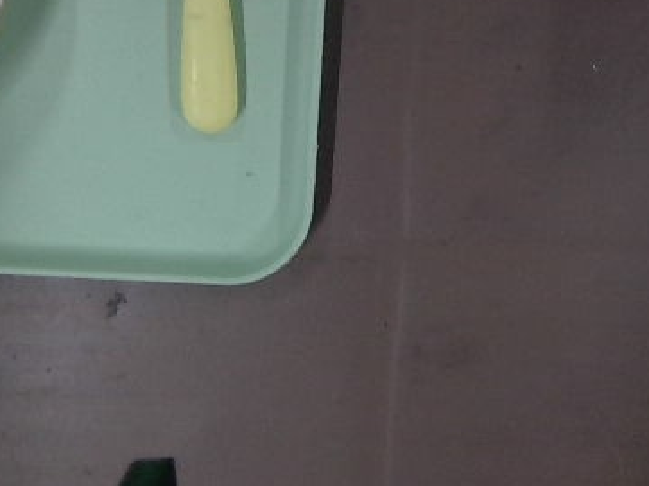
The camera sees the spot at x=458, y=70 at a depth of 13.0 in.
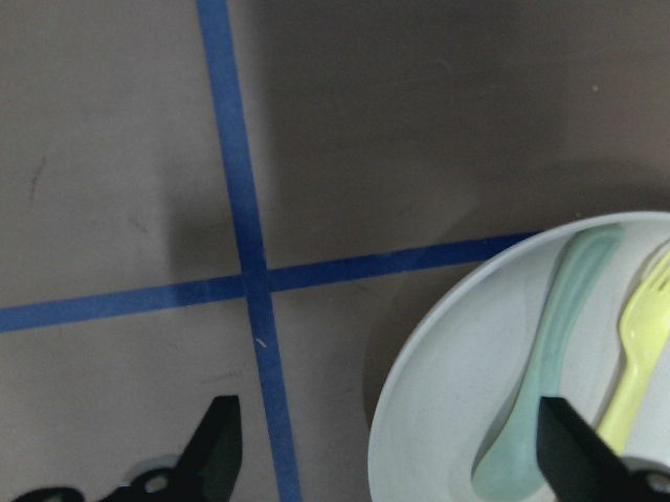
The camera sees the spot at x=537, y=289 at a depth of 8.3 in.
